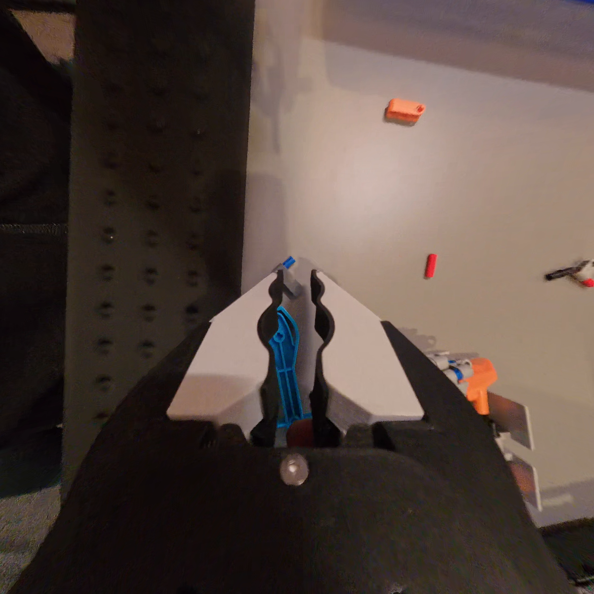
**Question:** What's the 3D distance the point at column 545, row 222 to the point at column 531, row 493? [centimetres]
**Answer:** 17.2 centimetres

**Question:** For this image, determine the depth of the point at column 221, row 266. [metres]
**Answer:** 0.151 metres

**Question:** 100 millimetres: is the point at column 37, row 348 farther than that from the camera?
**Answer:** yes

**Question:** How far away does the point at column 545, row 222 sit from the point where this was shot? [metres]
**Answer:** 0.177 metres

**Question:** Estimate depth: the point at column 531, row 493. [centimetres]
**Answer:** 13.3 centimetres

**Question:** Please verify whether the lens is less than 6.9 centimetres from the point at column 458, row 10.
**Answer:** no

